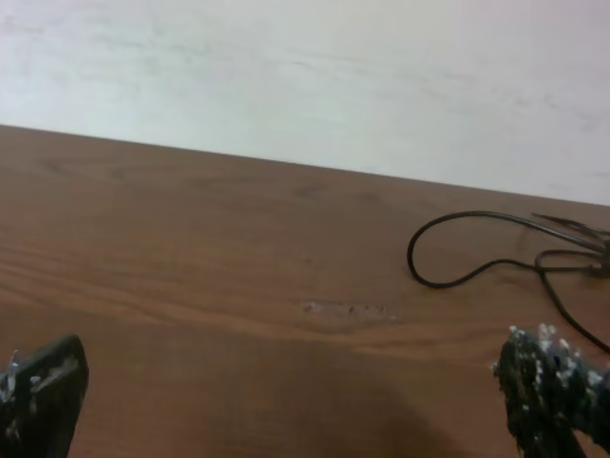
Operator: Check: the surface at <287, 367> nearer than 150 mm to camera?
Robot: no
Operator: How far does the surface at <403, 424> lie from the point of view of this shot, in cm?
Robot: Estimated at 27.3 cm.
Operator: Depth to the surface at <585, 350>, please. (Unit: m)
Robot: 0.356 m from the camera.
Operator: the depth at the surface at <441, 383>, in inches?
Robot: Around 12.0 in.
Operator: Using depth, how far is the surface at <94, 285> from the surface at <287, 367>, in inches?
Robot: Close to 7.0 in.
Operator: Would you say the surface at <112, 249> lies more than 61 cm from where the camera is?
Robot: no
